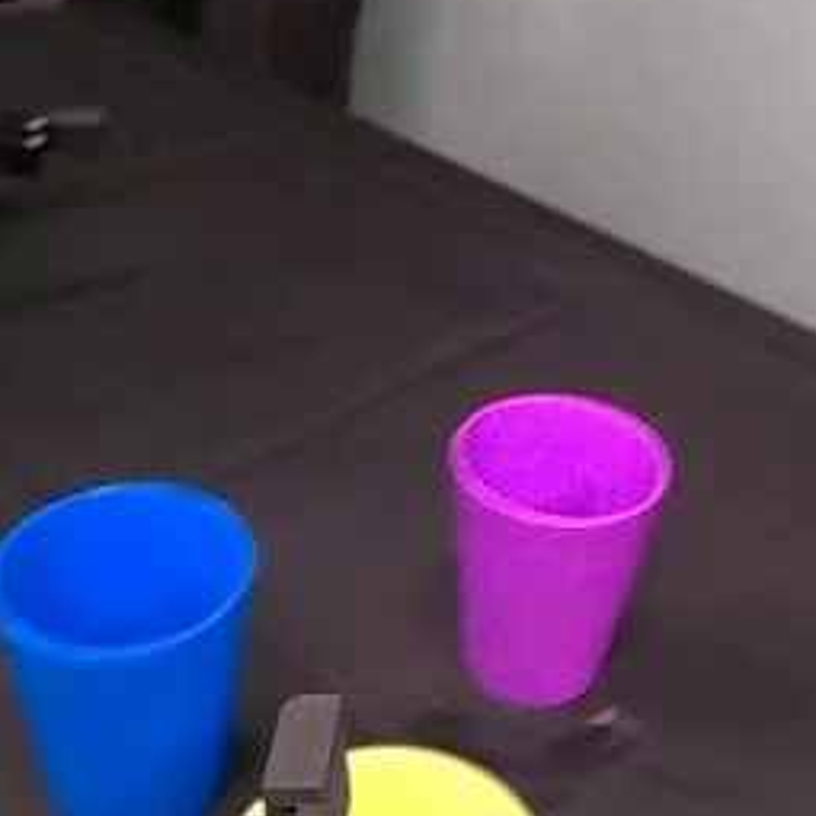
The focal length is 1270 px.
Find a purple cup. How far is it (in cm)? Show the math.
Location: (561, 478)
Opposite edges: (560, 395), (560, 702)
Size in pixels = 702 − 395 = 307 px
True size ≈ 9.5 cm
Depth = focal length × true size / size in pixels = 1270 × 9.5 / 307 = 39.3 cm
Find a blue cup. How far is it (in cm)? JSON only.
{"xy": [113, 596], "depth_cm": 35.1}
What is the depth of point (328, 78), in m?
1.017
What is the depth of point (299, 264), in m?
0.631
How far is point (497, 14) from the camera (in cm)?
106.7
